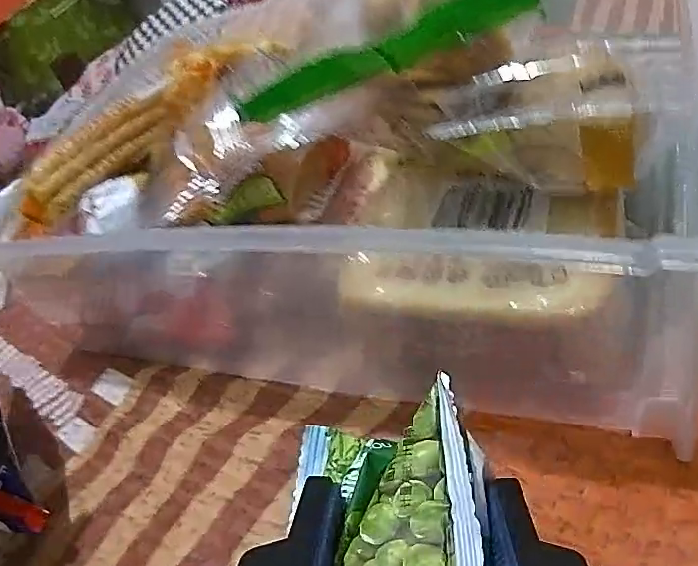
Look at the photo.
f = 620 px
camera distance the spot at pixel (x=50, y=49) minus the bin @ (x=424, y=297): 1.28 m
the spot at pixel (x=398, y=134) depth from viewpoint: 0.15 m
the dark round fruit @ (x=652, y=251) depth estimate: dark round fruit not visible
